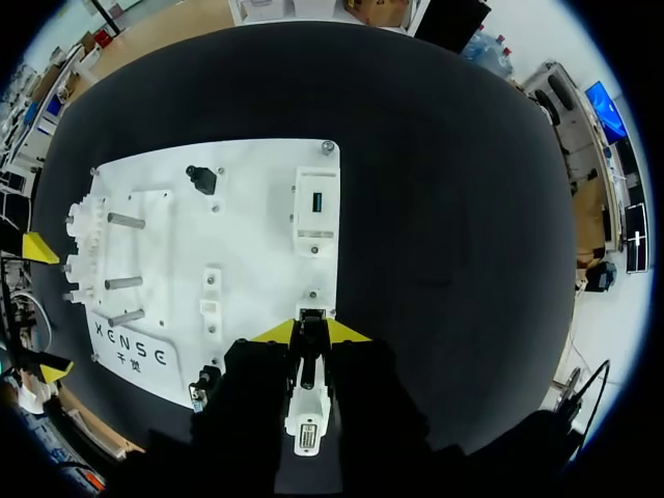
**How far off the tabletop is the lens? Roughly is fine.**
Approx. 6 inches

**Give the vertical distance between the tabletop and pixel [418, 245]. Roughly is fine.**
Approx. 0 inches

